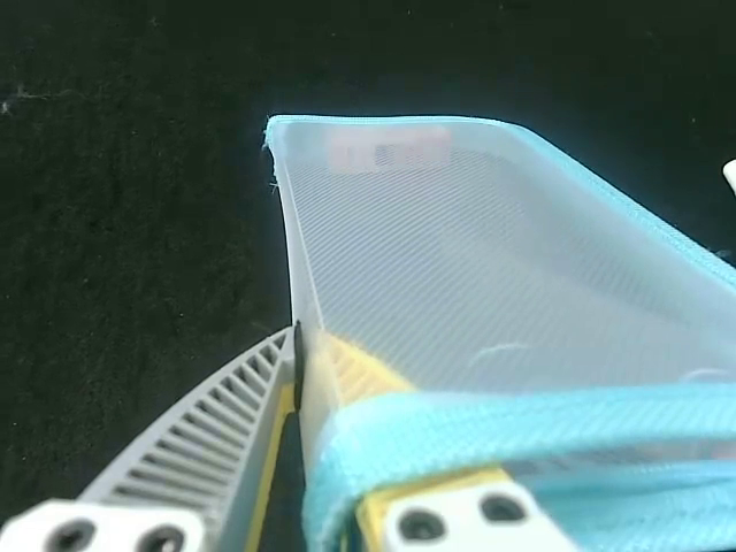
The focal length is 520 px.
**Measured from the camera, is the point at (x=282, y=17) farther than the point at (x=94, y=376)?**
yes

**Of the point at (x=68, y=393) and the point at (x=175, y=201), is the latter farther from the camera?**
yes

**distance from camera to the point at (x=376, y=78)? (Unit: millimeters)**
296 millimetres

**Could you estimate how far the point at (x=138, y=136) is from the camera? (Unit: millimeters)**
277 millimetres

